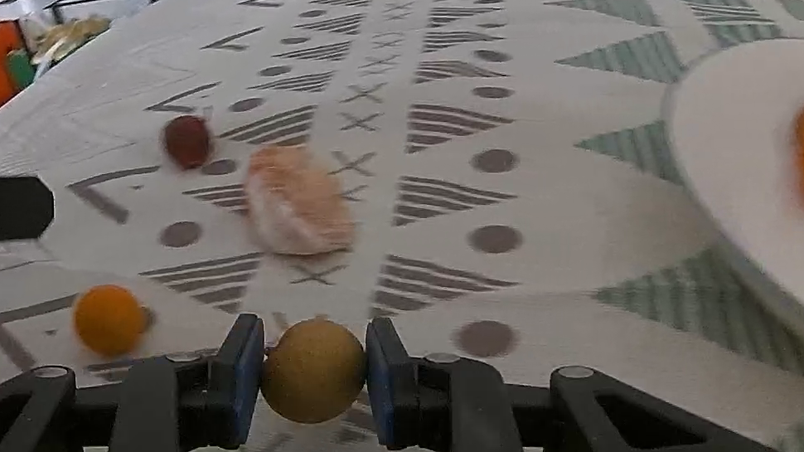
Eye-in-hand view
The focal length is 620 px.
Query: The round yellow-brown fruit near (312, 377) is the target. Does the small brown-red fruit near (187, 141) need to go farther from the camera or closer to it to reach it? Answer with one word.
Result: closer
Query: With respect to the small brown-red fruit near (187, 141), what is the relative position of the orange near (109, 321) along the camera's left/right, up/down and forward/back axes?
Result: left by 0.8 centimetres / down by 6.7 centimetres / back by 9.2 centimetres
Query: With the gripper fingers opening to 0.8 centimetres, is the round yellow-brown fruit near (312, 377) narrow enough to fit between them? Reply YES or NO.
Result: NO
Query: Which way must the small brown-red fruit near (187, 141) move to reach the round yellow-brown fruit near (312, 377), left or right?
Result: right
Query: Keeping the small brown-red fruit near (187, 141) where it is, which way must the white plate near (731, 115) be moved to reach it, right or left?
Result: left
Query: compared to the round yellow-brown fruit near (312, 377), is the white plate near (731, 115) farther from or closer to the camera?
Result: farther
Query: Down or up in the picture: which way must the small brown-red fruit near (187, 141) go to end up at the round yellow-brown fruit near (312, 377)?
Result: down
